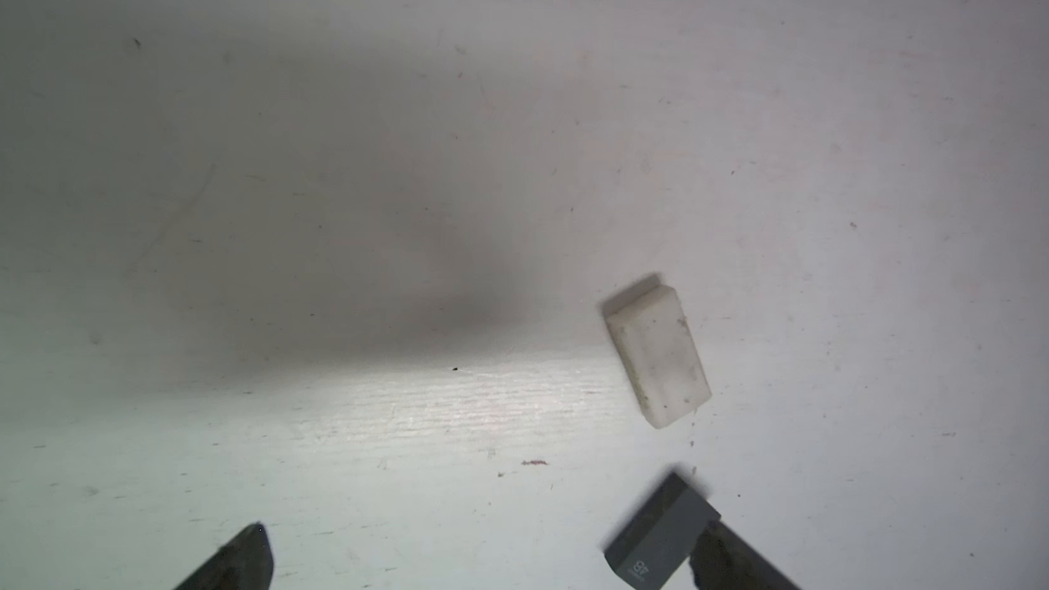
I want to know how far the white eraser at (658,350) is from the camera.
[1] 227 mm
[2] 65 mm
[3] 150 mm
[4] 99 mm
[3] 150 mm
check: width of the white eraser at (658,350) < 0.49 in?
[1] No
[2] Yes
[1] No
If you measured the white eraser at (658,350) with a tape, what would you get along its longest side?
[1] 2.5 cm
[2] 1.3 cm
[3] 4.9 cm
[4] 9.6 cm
[3] 4.9 cm
